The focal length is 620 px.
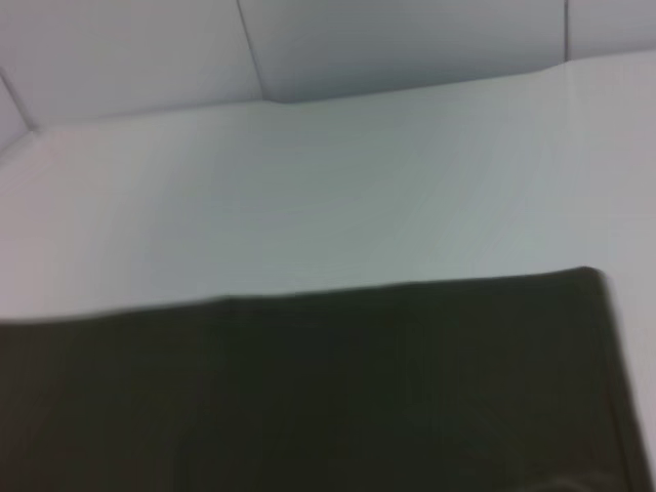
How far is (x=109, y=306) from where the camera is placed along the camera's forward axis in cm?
57.9

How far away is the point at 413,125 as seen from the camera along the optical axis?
722 millimetres

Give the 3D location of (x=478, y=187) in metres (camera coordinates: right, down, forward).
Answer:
(0.134, -0.057, 0.580)

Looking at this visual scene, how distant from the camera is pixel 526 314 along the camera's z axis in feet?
1.418

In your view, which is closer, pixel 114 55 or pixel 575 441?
pixel 575 441

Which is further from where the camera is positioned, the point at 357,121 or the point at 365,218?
the point at 357,121

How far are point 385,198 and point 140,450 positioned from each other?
0.317m

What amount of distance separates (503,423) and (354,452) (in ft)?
0.297

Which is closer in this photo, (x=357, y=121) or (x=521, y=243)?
(x=521, y=243)

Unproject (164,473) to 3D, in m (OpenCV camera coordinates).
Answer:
(-0.110, 0.146, 0.405)

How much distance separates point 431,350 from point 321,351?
0.081 meters

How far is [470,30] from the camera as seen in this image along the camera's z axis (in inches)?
29.68

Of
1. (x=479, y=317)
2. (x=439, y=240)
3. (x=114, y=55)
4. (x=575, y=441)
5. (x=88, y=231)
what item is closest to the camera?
(x=575, y=441)

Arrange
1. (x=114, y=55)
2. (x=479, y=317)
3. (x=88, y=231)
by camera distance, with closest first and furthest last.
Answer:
(x=479, y=317)
(x=88, y=231)
(x=114, y=55)

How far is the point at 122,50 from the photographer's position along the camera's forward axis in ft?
2.834

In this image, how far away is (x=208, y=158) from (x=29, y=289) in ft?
0.872

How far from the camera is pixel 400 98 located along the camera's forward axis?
0.799 metres

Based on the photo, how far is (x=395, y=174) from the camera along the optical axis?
2.101 feet

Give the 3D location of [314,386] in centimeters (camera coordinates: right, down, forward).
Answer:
(-1.4, 9.6, 42.9)

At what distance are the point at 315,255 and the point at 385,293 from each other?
9.5cm

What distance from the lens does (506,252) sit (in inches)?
19.37

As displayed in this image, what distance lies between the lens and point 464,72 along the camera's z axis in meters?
0.785

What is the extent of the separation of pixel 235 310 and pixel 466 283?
7.59 inches
